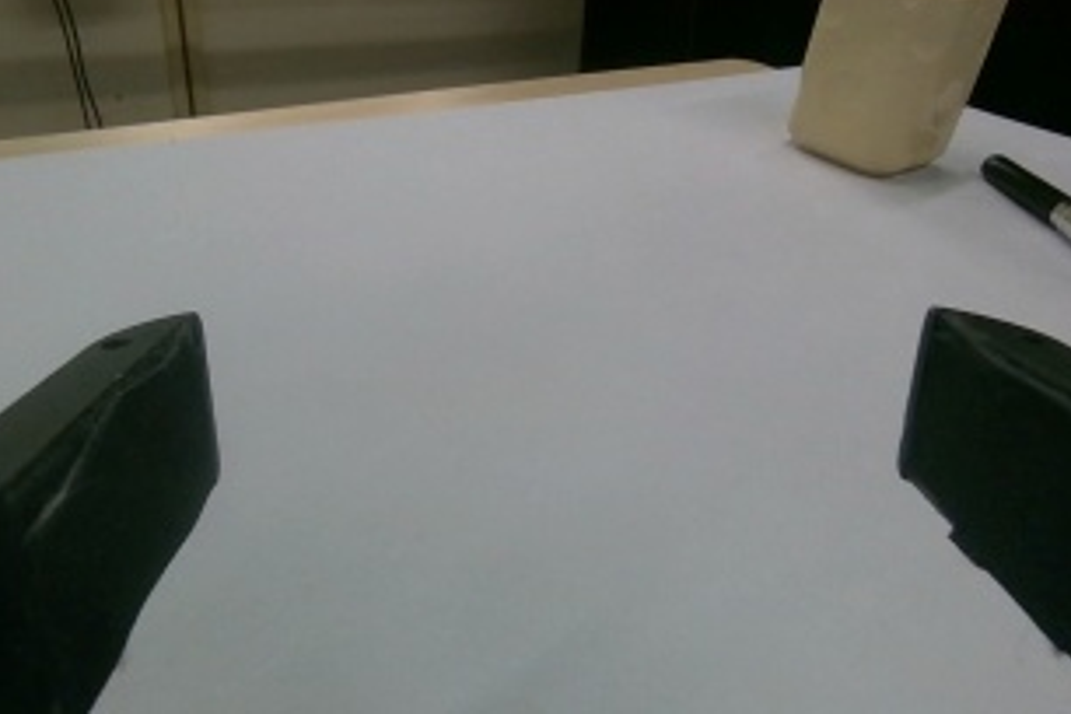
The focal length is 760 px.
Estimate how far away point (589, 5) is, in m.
1.472
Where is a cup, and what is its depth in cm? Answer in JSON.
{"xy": [908, 22], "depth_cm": 41.7}
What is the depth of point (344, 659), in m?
0.172
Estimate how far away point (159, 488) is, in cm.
8.0
